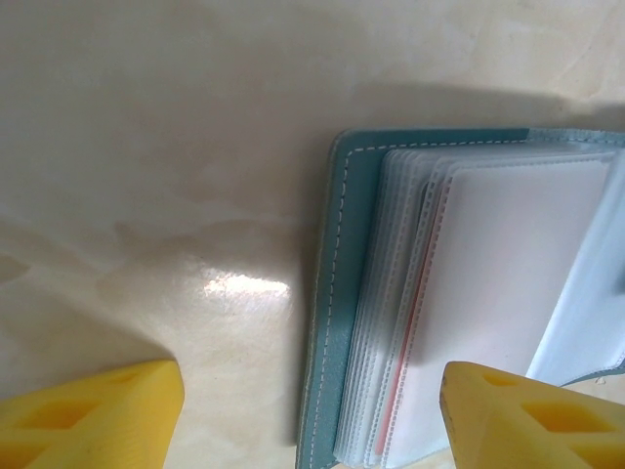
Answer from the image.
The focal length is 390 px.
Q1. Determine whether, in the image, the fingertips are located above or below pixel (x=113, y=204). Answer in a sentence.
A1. In the image, the fingertips are below pixel (x=113, y=204).

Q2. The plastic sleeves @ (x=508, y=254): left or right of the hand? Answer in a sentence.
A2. From the hand's current position, the plastic sleeves @ (x=508, y=254) is to the right.

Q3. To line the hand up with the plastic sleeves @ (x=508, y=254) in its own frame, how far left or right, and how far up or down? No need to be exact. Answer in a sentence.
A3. The in-plane displacement from the gripper axis to the plastic sleeves @ (x=508, y=254) amounts to 5 cm to the right and 3 cm up.

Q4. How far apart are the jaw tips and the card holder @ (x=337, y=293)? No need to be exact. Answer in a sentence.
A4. Measured at the fingertips, my distance to the card holder @ (x=337, y=293) is 2 cm.

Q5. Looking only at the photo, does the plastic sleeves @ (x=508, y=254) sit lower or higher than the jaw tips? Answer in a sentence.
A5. The plastic sleeves @ (x=508, y=254) is higher in the photo.

